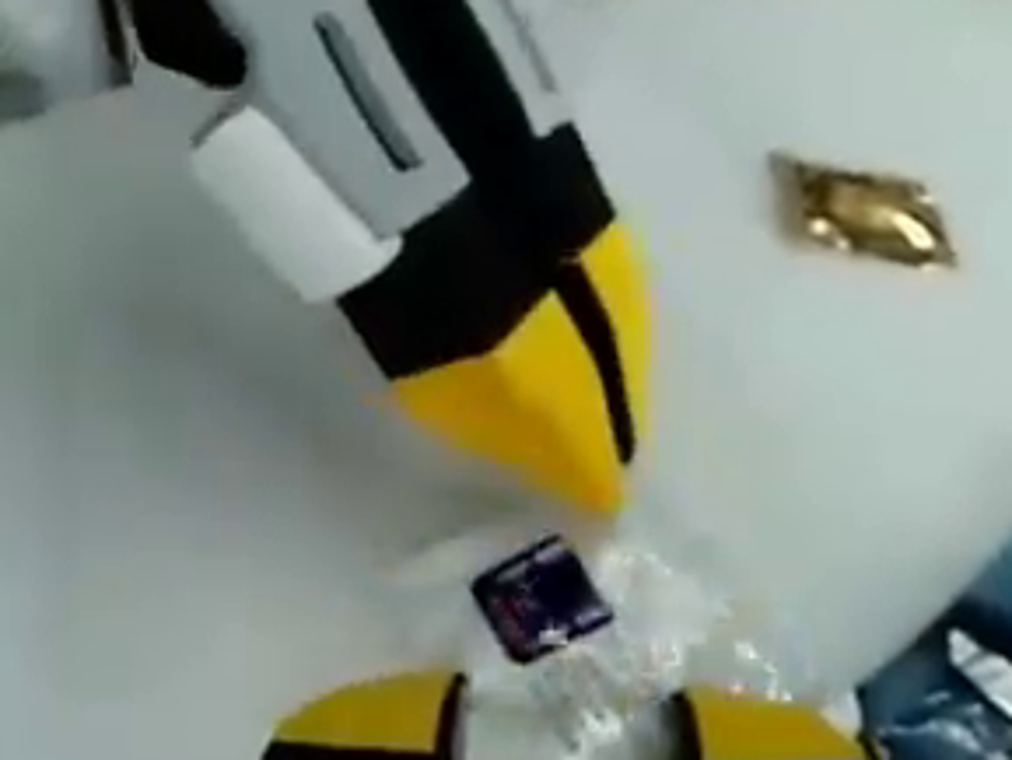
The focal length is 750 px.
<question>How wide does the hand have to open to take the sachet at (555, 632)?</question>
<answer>2.2 centimetres.</answer>
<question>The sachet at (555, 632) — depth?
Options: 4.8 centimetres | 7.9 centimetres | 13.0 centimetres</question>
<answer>13.0 centimetres</answer>
